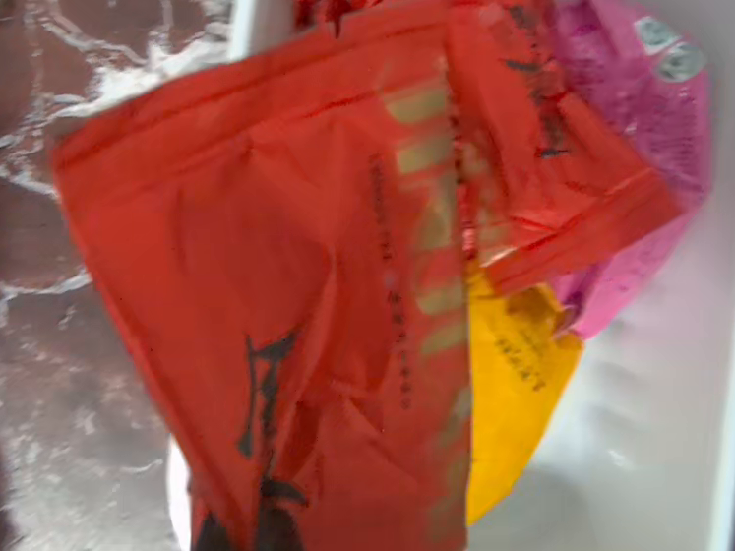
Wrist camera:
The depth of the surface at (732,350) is 223 mm.
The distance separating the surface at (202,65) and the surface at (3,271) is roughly 110 mm.
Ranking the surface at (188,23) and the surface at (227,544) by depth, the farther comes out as the surface at (188,23).
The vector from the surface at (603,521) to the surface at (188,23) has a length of 227 mm.
